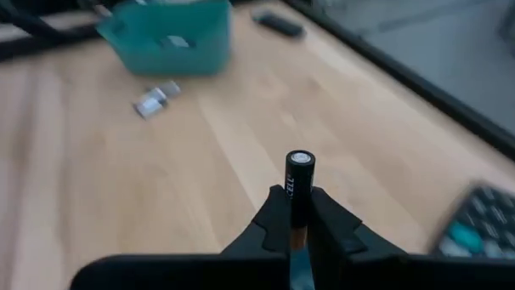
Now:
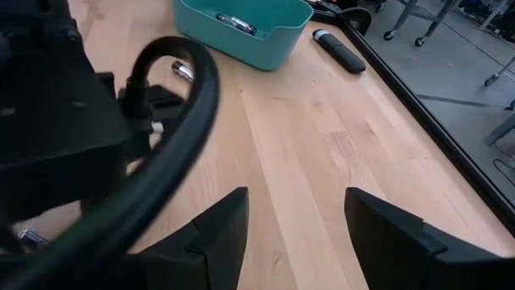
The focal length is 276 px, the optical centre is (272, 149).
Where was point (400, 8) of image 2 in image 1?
out of view
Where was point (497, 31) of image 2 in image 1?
out of view
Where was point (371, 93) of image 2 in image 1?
[314, 49]
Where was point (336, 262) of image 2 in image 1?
hidden
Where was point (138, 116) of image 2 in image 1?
moved
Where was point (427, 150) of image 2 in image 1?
[372, 78]
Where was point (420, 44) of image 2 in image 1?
out of view
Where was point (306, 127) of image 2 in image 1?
[256, 104]
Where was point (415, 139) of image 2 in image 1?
[359, 73]
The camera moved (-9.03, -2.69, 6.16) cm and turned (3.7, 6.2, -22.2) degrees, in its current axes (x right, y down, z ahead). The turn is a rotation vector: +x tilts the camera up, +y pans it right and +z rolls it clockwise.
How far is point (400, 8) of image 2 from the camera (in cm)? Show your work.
Match in image 1: out of view, so can't triangulate
Depth ≈ 399.4 cm
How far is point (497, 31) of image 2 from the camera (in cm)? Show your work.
Match in image 1: out of view, so can't triangulate
Depth ≈ 466.6 cm
